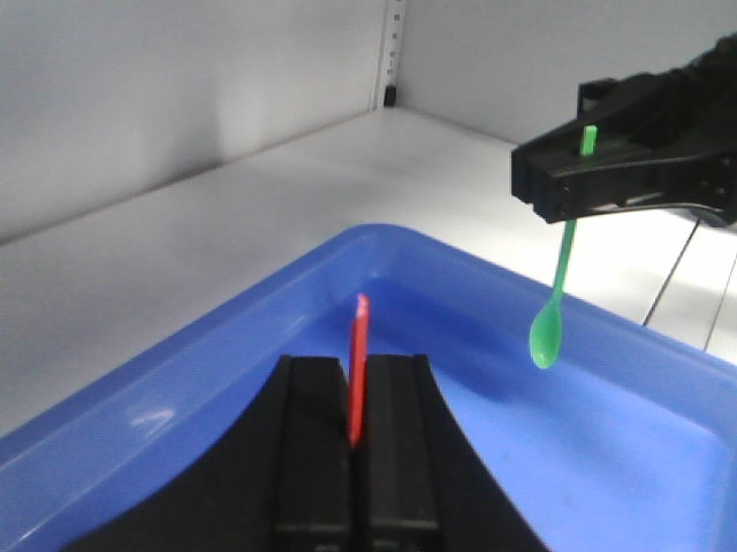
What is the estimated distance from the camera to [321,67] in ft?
1.884

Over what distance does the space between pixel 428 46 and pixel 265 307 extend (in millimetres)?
438

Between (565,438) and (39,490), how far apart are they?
23.1 cm

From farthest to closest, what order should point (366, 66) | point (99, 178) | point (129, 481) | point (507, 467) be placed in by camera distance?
point (366, 66) > point (99, 178) > point (507, 467) > point (129, 481)

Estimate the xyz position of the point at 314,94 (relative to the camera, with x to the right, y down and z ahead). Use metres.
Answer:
(-0.041, -0.158, 0.582)

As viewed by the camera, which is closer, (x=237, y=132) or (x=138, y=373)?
(x=138, y=373)

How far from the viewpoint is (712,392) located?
0.932 ft

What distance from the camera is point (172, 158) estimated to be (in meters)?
0.471

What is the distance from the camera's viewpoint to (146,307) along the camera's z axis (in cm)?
33.8

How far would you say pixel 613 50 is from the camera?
0.523 meters

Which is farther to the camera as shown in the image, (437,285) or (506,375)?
(437,285)

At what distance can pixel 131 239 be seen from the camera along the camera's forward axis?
0.400m

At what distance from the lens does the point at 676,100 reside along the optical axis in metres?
0.222

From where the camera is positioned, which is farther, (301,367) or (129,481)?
(129,481)

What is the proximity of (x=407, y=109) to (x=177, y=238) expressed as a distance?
36.7 cm

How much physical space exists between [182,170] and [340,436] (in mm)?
429

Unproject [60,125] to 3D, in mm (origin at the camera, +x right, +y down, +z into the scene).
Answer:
(-198, -83, 386)

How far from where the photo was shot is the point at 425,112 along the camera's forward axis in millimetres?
670

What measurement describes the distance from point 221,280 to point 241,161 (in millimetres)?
186

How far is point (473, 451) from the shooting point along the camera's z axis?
0.086 metres

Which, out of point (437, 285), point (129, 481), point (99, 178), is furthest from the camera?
point (99, 178)

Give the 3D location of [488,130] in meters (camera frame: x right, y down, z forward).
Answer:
(0.148, -0.132, 0.631)

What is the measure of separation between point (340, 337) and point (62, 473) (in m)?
0.150
